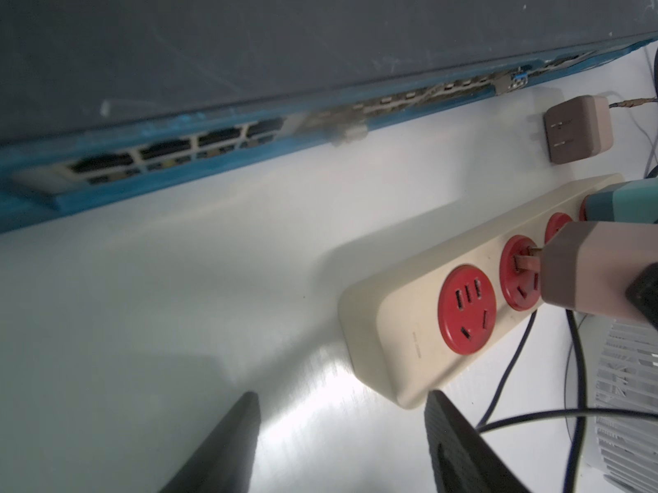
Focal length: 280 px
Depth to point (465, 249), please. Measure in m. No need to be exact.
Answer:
0.13
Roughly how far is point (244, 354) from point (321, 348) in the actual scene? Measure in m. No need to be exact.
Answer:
0.03
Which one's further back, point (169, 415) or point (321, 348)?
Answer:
point (321, 348)
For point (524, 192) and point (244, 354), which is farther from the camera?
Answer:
point (524, 192)
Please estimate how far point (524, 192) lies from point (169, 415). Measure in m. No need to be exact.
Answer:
0.24
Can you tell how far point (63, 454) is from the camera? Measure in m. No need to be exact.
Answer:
0.09
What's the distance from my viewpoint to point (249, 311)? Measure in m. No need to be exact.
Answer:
0.11
